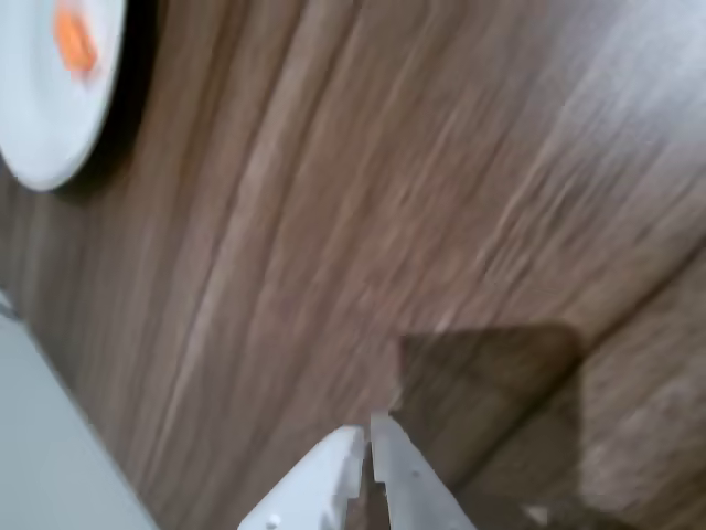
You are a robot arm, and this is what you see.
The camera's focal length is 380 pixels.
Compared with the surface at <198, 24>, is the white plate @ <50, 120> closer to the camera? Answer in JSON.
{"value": false}
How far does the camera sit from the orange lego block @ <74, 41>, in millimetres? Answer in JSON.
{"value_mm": 239}
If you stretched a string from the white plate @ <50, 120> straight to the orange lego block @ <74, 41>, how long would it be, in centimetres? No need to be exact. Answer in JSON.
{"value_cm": 6}
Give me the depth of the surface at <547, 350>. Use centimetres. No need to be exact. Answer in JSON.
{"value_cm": 11}
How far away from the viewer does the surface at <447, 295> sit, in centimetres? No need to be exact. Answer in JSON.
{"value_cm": 13}
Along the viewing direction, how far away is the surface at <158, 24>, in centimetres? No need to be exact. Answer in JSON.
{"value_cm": 21}
